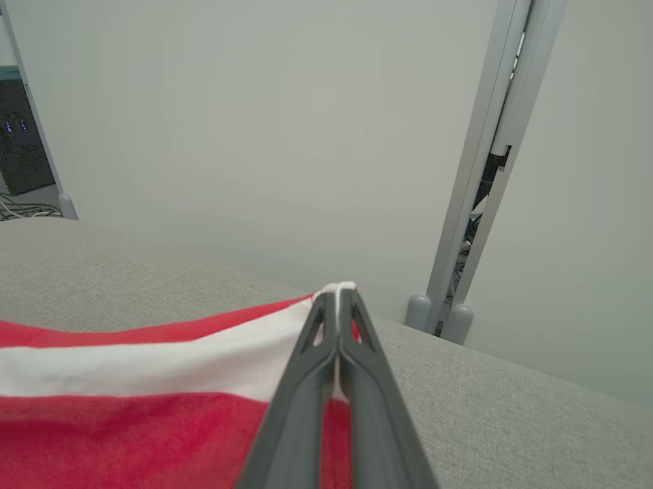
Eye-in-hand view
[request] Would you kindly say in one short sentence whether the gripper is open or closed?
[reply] The gripper is closed on the cloth.
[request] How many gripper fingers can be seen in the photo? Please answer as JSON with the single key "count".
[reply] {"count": 2}
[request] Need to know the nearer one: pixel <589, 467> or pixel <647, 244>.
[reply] Pixel <589, 467>.
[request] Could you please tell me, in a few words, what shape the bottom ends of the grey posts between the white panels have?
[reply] Rounded, like short cylinders
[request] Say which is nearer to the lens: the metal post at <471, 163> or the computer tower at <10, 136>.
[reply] The metal post.
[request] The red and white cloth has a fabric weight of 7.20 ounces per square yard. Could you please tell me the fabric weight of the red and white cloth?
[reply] 7.20 ounces per square yard
